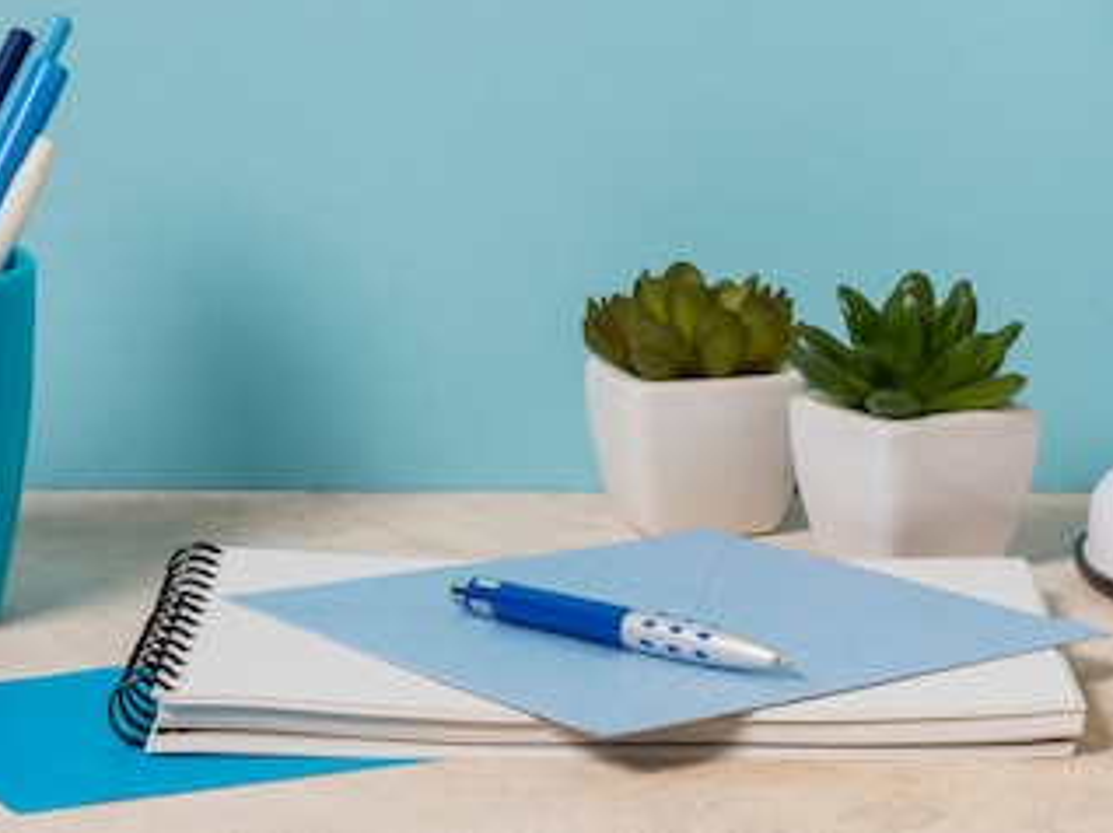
The estimated width of the blue ballpoint pen at pixel (617, 628) is 1.1 cm.
The blue ballpoint pen at pixel (617, 628) and the spiral notebook at pixel (600, 698) sit about 4.2 cm from each other.
The camera sees the blue ballpoint pen at pixel (617, 628) at a depth of 120.5 cm.
The physical length of the spiral notebook at pixel (600, 698) comes to roughly 26.2 cm.
